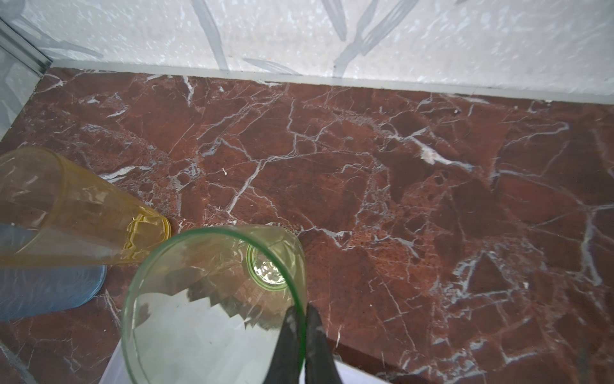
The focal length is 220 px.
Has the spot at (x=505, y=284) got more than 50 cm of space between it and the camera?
No
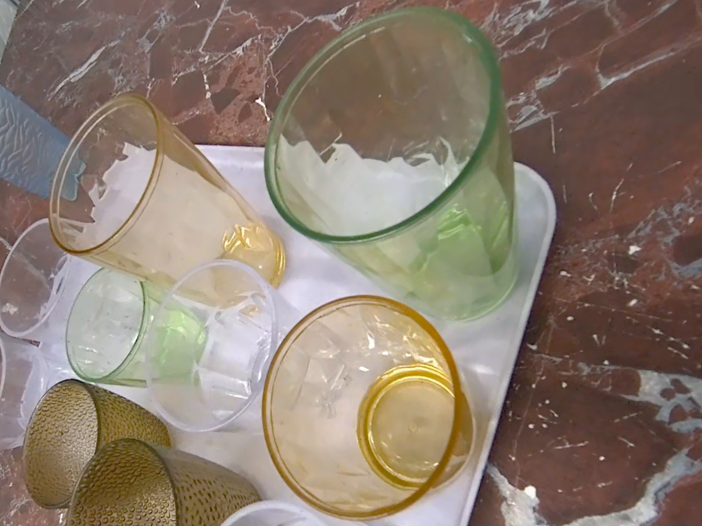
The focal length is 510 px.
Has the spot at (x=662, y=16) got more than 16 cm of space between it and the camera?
Yes
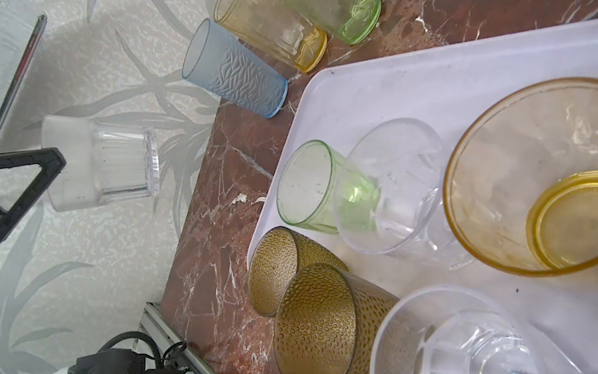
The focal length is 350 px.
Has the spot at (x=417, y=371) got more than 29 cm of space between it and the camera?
No
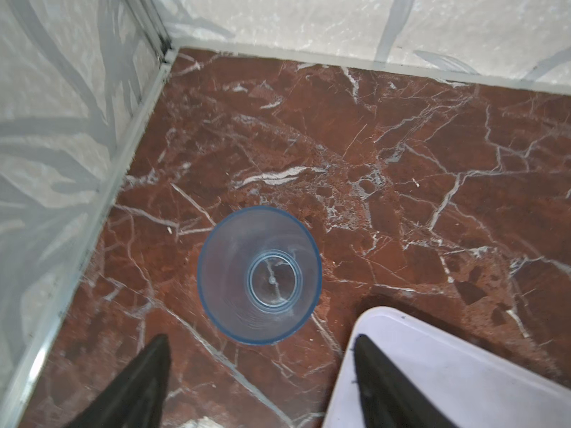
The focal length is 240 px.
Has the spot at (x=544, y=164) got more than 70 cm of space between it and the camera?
No
